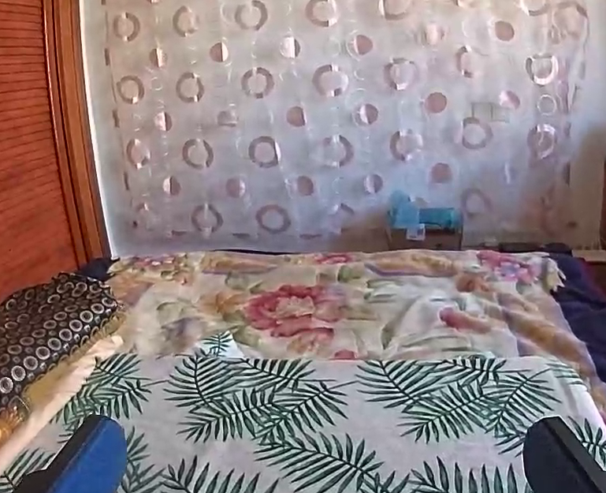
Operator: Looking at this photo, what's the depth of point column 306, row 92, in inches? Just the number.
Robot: 80.7
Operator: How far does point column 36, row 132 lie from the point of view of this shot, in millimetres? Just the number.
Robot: 1156
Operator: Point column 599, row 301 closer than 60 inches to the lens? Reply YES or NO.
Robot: YES.
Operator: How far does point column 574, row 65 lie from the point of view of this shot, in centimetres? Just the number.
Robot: 181.7
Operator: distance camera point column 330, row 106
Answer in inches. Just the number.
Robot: 81.0
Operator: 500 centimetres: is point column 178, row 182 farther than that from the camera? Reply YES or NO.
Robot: NO.
